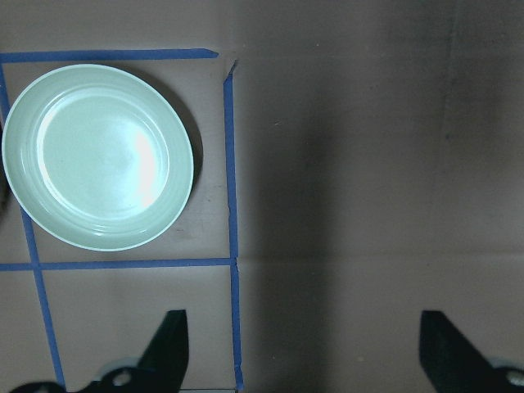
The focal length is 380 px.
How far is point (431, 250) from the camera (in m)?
0.47
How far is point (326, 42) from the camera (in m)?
0.40
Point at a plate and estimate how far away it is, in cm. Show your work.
Position in the image: (97, 155)
Edges: (27, 87), (167, 228)
Size in pixels = sqrt((167 - 27)**2 + (228 - 87)**2) = 199 px
True size ~ 20.0 cm
Depth = focal length * true size / size in pixels = 380 * 20.0 / 199 = 38.2 cm
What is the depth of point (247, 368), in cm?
50.8
